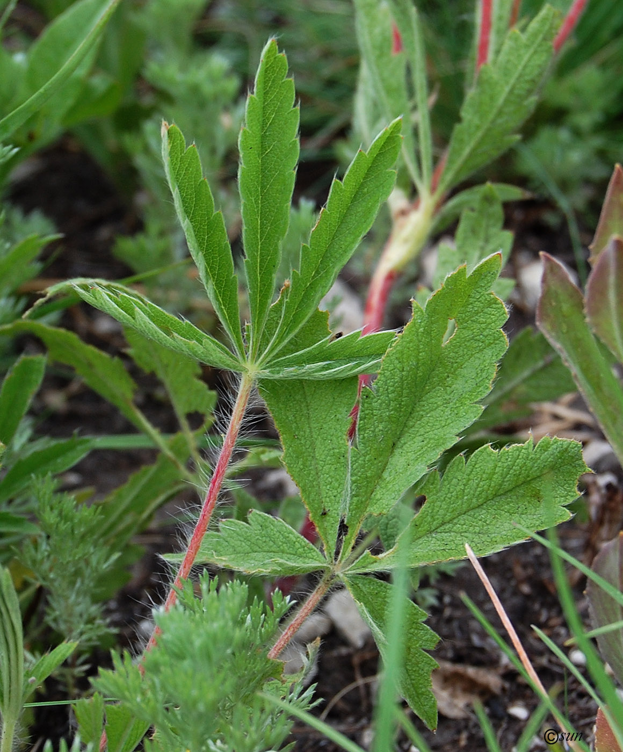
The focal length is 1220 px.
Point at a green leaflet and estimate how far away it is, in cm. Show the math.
Position in the image: (267, 179)
Opposite edges: (256, 355), (274, 41)
Apparent size = sqrt((274 - 256)^2 + (355 - 41)^2) = 315 px
Actual size ≈ 4.3 cm
Depth = focal length * actual size / apparent size = 1220 * 4.3 / 315 = 16.7 cm
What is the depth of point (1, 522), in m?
0.194
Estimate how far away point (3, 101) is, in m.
0.246
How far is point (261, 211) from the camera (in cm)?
16.8
